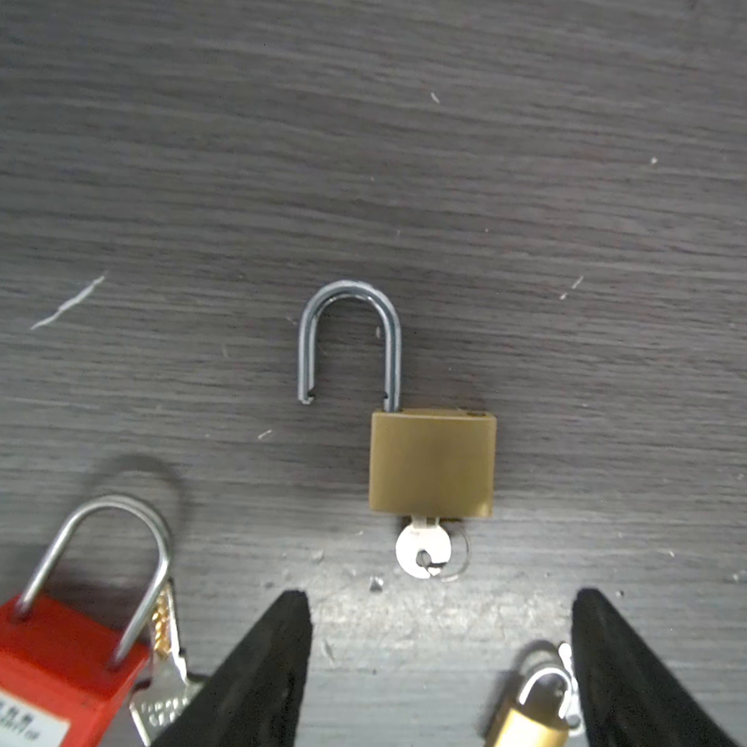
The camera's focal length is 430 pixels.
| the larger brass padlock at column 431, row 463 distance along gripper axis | 0.03 meters |
